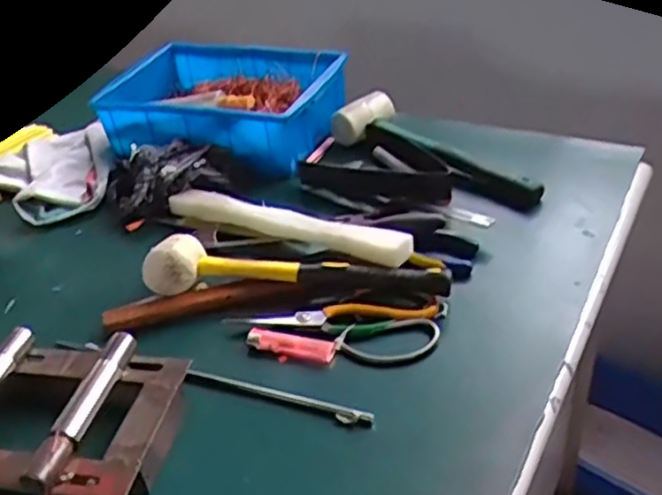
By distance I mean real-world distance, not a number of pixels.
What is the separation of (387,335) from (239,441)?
0.156 metres

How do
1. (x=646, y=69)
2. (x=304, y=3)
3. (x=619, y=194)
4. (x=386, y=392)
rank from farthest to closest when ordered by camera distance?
1. (x=304, y=3)
2. (x=619, y=194)
3. (x=646, y=69)
4. (x=386, y=392)

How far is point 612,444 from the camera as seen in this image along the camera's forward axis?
1.434 metres

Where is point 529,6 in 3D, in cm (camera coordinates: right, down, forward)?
(26.6, -32.3, 92.0)

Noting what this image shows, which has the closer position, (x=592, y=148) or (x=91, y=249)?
(x=91, y=249)

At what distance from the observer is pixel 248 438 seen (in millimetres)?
530

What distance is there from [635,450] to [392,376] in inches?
43.37

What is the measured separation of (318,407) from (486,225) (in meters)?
0.265

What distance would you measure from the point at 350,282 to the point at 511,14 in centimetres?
55.5

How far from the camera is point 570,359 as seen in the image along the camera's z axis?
56.4 centimetres

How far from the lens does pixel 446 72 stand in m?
1.264

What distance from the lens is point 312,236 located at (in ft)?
2.230

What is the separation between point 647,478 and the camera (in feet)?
4.785

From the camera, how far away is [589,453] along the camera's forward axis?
145.6cm

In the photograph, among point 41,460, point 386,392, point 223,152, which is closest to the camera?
point 41,460

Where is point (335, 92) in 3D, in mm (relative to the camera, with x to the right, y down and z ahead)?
(7, -208, 918)

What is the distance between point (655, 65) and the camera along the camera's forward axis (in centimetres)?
63.1

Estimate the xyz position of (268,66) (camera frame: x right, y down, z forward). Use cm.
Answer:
(-8.7, -25.2, 95.7)

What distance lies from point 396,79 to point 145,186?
789 mm

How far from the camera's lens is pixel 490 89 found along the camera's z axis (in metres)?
1.166

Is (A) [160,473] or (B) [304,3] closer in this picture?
(A) [160,473]

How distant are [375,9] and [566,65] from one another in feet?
1.883
